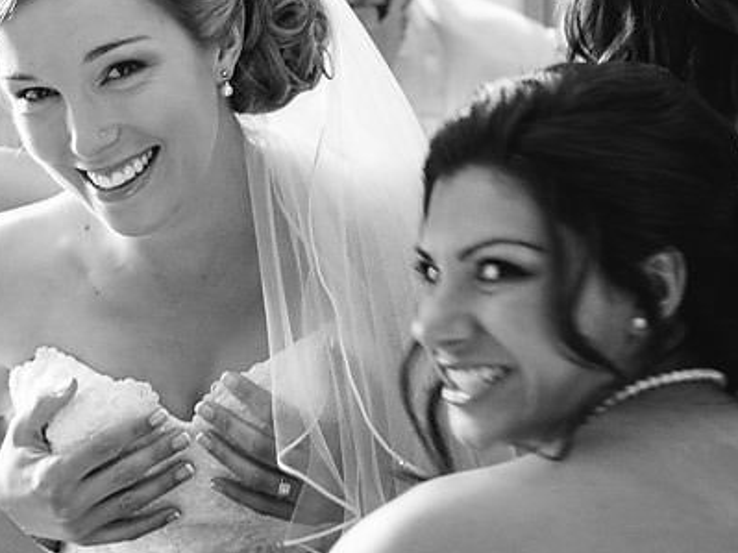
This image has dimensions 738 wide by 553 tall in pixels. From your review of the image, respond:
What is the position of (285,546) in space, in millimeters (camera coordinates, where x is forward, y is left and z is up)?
(2263, 100, -324)

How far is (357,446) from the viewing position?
2222 mm

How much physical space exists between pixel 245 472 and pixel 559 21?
0.65m

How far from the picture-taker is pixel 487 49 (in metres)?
4.00

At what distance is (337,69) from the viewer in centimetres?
245

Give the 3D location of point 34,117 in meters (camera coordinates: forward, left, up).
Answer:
(2.20, 0.39, 0.19)

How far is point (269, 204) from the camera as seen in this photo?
2.37 meters

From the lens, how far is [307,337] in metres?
2.29

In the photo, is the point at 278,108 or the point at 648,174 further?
the point at 278,108

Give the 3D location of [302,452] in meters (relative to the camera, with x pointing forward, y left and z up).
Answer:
(2.20, 0.08, -0.20)

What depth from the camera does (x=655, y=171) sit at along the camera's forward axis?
5.41 feet

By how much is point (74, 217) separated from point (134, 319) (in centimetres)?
18

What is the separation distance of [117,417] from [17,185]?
31.0 inches

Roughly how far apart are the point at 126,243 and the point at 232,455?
0.37 metres

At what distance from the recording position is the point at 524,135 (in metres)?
1.65

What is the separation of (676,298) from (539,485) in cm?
21

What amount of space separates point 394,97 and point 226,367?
0.42m

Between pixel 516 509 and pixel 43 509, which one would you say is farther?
pixel 43 509

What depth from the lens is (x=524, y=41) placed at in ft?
13.3

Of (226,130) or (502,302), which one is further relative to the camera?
(226,130)

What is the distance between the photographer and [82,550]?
92.2 inches
